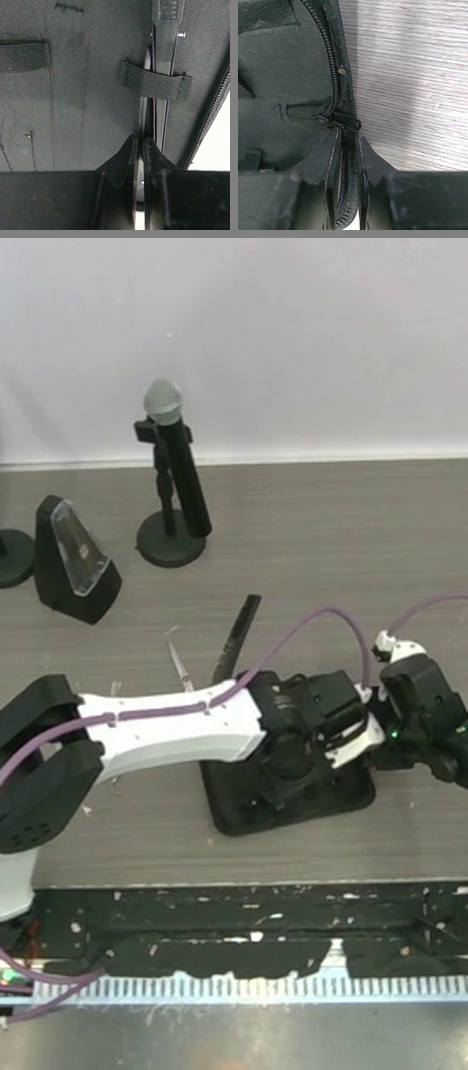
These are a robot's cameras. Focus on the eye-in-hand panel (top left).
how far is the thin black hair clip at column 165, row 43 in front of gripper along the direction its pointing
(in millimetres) 20 millimetres
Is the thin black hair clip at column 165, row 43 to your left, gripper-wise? No
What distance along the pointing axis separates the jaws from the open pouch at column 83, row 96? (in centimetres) 1.5 centimetres
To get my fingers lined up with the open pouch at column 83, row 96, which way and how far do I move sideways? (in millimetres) 35 millimetres to the left
